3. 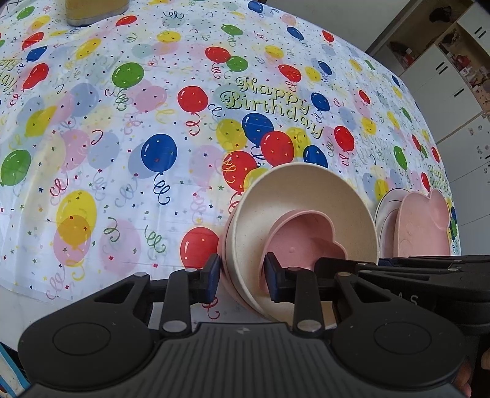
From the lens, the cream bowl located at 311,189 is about 16 cm away.
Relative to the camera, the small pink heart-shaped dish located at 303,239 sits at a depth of 16 cm.
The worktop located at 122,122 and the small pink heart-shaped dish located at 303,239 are 22 cm apart.
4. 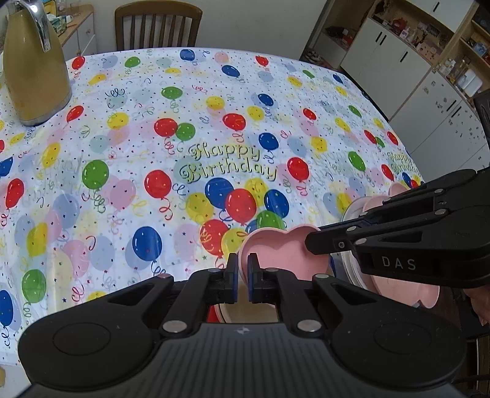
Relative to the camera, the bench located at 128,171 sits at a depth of 31 cm.
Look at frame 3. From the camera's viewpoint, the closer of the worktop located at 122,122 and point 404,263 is point 404,263.
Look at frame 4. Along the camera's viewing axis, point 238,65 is 52 cm out.
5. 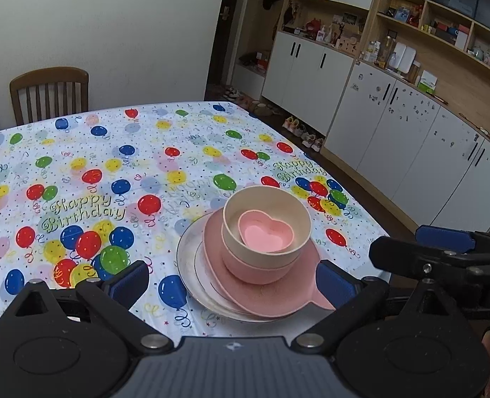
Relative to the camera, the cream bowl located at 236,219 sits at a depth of 36 cm.
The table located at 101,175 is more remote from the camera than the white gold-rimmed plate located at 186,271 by 14 cm.
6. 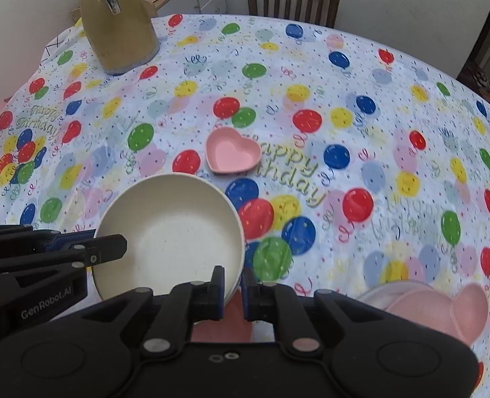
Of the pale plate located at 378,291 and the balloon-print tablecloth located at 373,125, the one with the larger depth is the balloon-print tablecloth.
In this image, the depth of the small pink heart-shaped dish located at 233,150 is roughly 34 cm.
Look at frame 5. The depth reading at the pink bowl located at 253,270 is 32 cm.
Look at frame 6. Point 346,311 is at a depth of 7 cm.
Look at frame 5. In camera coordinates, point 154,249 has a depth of 39 cm.
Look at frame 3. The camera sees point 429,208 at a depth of 29 cm.
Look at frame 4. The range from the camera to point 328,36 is 228 cm.
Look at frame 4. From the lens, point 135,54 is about 44 cm away.
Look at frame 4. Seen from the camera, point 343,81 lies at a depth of 67 cm.
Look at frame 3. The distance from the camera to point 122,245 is 18 cm.
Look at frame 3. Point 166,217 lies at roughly 21 cm from the camera.
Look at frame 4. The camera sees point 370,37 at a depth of 171 cm.
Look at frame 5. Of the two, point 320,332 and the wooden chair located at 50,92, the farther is the wooden chair located at 50,92.
